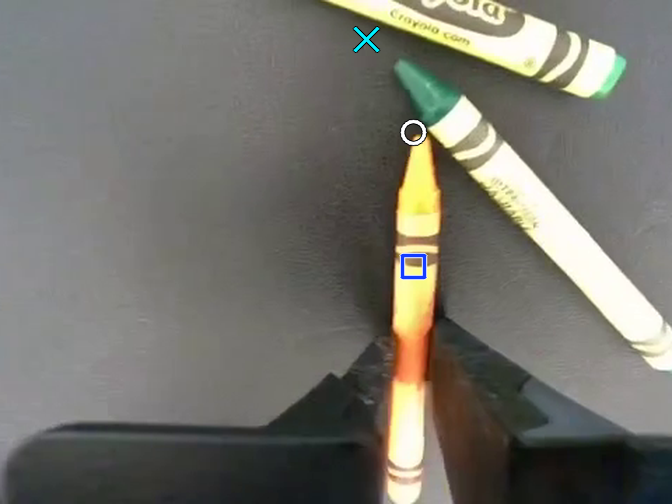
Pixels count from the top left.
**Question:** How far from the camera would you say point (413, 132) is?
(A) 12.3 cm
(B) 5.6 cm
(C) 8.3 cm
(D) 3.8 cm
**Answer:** (C) 8.3 cm

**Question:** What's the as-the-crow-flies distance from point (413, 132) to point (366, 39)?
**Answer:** 1.8 cm

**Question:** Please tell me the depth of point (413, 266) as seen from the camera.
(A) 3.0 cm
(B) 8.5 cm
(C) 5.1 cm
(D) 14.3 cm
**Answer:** (B) 8.5 cm

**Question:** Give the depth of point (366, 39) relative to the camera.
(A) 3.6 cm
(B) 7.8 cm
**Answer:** (B) 7.8 cm

